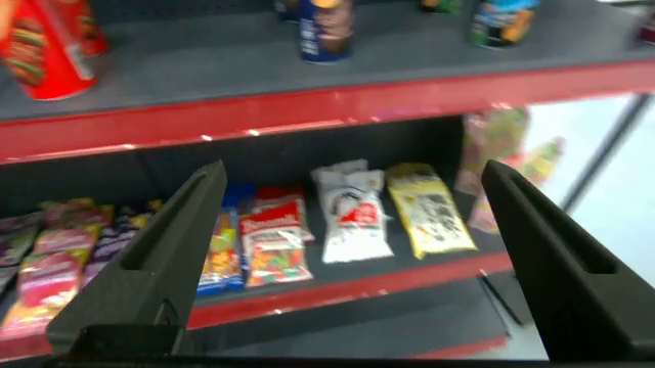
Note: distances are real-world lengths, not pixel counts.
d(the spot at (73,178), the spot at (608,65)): 976 mm
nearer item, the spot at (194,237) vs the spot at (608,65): the spot at (194,237)
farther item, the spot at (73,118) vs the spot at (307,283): the spot at (307,283)
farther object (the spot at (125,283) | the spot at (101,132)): the spot at (101,132)
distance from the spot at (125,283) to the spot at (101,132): 335 mm
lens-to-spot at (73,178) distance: 736 mm
